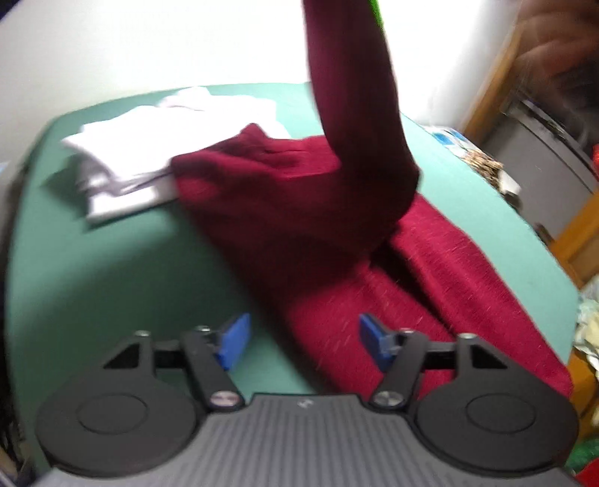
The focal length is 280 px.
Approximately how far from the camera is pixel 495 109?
1203 millimetres

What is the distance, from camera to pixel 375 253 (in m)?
0.26

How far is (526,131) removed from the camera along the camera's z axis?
5.649ft

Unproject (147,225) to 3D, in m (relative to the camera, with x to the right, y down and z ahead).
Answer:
(-0.152, -0.021, 0.232)

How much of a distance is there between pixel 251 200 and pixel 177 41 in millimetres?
410

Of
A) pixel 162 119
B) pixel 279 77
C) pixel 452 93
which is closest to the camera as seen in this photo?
pixel 162 119

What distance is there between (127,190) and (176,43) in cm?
36.0

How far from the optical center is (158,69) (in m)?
0.39

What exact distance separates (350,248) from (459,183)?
36.2 centimetres

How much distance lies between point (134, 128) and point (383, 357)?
13.16 inches

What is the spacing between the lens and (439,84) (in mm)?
895

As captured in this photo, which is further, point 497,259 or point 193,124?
point 497,259

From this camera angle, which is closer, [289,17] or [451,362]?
[451,362]

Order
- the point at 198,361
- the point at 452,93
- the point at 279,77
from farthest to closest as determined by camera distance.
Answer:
the point at 452,93
the point at 279,77
the point at 198,361

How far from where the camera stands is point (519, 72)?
1010mm

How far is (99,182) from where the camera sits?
20.7 cm

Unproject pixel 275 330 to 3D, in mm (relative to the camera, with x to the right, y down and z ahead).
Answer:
(-26, 63, 205)

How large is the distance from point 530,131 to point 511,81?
39.38 inches

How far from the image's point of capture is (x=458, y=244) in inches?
11.98

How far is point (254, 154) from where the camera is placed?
27.7 cm

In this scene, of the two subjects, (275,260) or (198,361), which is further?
(275,260)

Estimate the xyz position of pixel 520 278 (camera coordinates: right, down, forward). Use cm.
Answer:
(32.2, 4.7, 33.6)

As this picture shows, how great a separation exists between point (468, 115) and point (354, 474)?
1.64 meters
